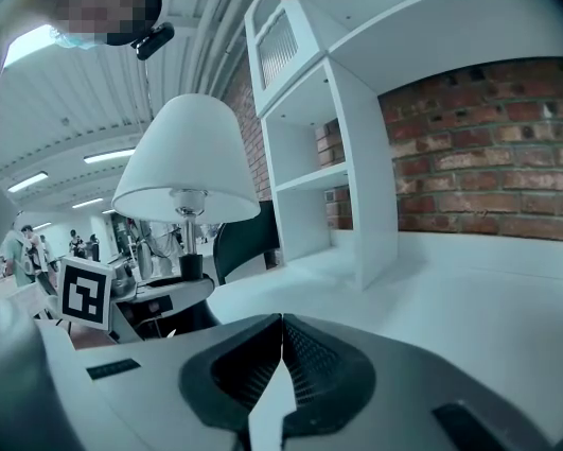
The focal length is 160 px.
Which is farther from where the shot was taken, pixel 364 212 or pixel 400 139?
pixel 400 139

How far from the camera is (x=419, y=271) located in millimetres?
301

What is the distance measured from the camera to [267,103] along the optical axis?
1.357 ft

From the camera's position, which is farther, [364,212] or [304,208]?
[304,208]

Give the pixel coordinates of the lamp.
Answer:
[185, 159]

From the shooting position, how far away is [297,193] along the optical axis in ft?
1.733

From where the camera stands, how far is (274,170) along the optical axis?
484 millimetres

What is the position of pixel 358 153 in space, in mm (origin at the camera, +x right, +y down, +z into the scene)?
(145, -138, 275)

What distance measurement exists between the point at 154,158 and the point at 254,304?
1.006 feet

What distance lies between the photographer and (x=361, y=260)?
281mm

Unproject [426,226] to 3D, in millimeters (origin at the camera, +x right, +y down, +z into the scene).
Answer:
(434, -4, 381)

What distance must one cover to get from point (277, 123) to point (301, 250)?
1.421ft

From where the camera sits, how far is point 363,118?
295mm

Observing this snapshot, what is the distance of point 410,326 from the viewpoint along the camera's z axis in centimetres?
16.8

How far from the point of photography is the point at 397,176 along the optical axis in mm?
436

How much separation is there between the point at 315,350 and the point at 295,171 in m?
0.521

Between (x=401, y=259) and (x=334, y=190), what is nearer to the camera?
(x=401, y=259)

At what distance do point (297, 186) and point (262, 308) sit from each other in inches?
12.62
